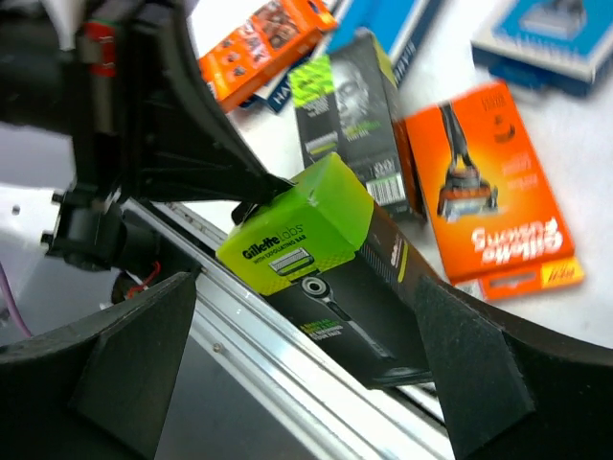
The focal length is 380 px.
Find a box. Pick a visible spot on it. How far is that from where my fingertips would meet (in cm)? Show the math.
Where the fingertips would meet: pixel (297, 276), depth: about 14.9 cm
Box: pixel (324, 254), depth: about 22.5 cm
Ahead = object depth - fingertip depth = 22.5 - 14.9 = 7.6 cm
Right of the fingertips: about 1.5 cm
Down from the fingertips: about -0.3 cm
Total distance = sqrt(ahead^2 + right^2 + down^2) = sqrt(7.6^2 + 1.5^2 + (-0.3)^2) = 7.8 cm
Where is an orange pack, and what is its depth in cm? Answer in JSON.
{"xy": [501, 230], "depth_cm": 31.8}
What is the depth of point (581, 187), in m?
0.321
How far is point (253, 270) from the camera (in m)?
0.246
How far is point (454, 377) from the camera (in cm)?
10.7
